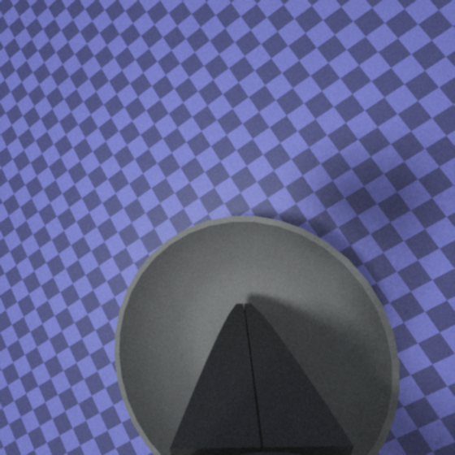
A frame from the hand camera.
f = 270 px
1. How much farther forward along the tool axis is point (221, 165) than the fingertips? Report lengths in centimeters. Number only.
6.1
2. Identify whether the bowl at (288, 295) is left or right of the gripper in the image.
right
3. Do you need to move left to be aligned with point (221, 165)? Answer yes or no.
yes
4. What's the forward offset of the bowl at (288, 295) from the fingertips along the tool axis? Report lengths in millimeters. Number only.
10
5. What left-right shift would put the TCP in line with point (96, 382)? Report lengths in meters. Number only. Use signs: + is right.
-0.104
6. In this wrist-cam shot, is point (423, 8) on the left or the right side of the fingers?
right
